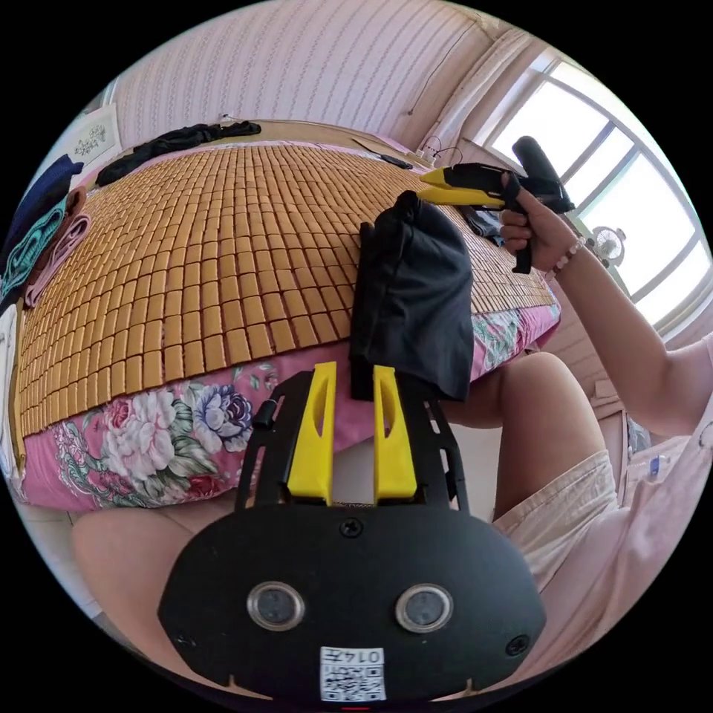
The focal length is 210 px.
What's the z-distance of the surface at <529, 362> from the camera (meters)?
Its depth is about 0.337 m.
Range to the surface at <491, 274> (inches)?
The depth is 18.8 in.
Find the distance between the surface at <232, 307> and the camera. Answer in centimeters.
21.0 cm.
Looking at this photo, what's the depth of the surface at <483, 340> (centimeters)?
Looks like 35.0 cm.
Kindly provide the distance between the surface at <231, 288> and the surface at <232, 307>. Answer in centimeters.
approx 3.1 cm
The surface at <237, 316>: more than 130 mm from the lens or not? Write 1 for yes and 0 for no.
1
